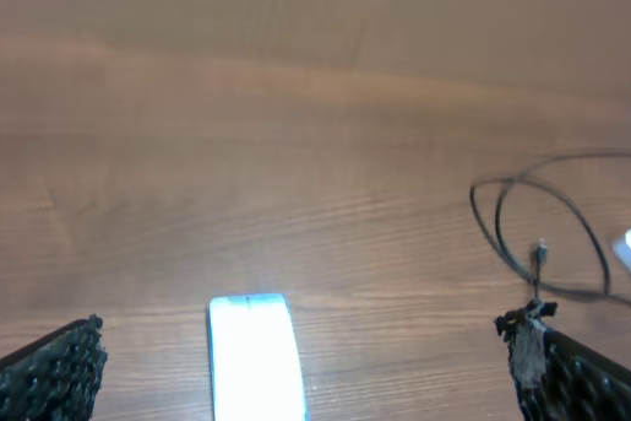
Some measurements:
By how much should the gripper move forward to bring its tips level with the phone, in cm?
=> 18.1 cm.
Work out how far left or right the phone is from the claw. In cm, please.
=> Left: 3.2 cm.
Up or down, and how much, to bring the fingers in line with the phone in the wrist camera picture, in cm?
=> Down: 20.5 cm.
